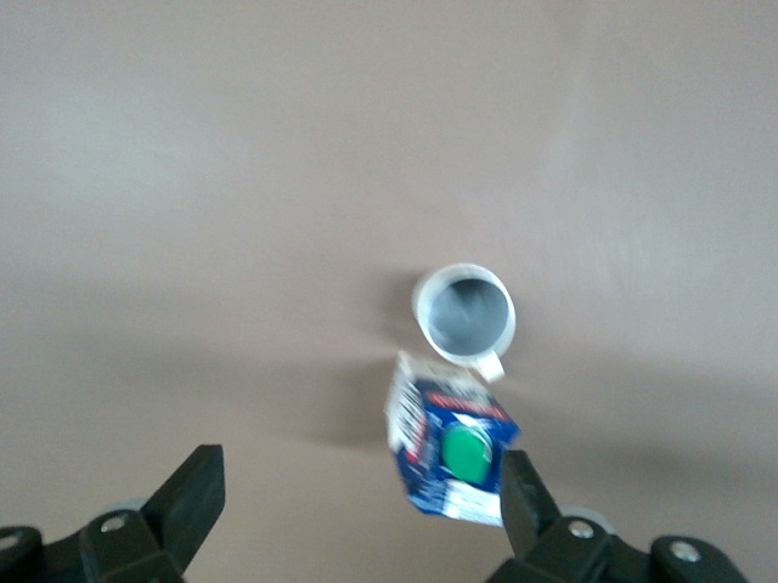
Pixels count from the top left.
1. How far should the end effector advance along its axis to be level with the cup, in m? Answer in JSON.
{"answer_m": 0.345}
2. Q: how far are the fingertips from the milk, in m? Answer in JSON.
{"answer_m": 0.155}
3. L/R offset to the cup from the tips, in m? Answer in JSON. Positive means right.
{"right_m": 0.086}
